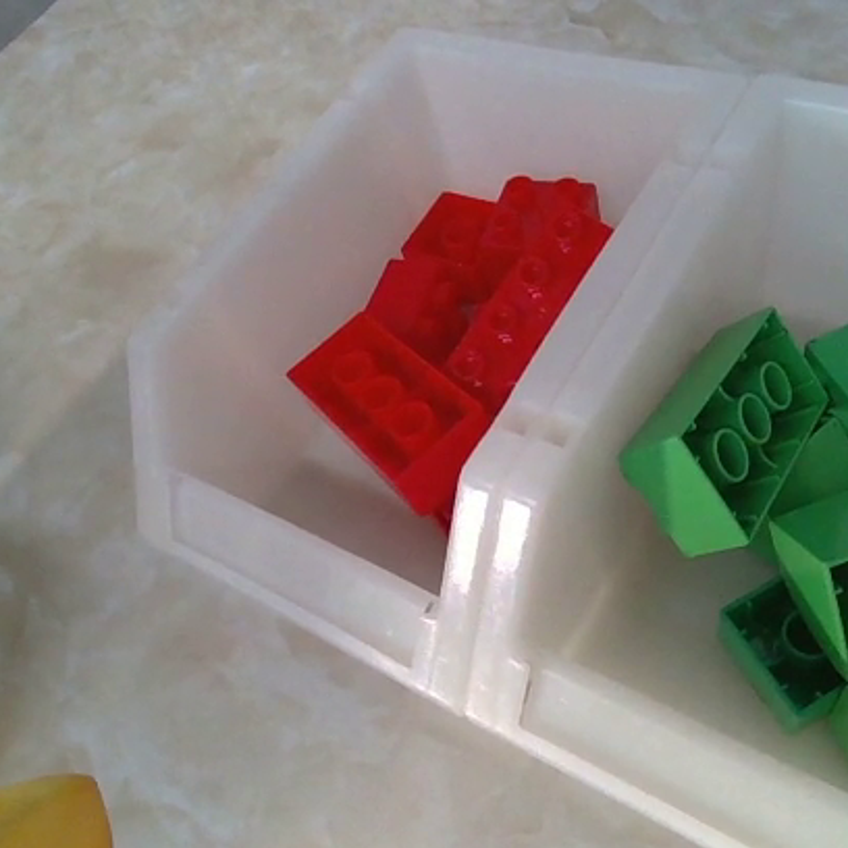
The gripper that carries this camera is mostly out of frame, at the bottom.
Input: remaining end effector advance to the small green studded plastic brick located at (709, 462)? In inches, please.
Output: Approx. 4.2in
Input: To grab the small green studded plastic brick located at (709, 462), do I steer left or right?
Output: Right
